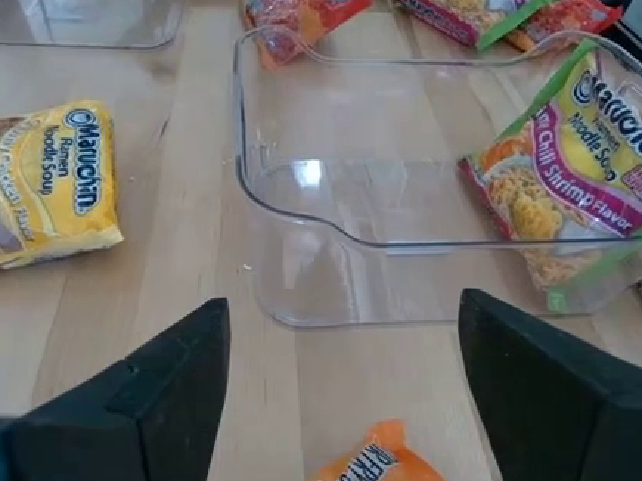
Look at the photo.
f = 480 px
> Would telling the robot to swing its gripper leftward in the camera frame send it toward it or away from it, with respect to the yellow flat packet at pixel (x=25, y=192)? Return JSON.
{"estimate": "toward it"}
> Making a two-panel strip of the red crinkly packet at pixel (x=359, y=480) and the yellow flat packet at pixel (x=25, y=192) arranged as they are in the photo, which panel goes on the left, the yellow flat packet at pixel (x=25, y=192) or the red crinkly packet at pixel (x=359, y=480)? Return JSON.
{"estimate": "the yellow flat packet"}
> If the photo were a map with north at the top, would the yellow flat packet at pixel (x=25, y=192) be north of the red crinkly packet at pixel (x=359, y=480)? Return JSON.
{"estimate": "yes"}
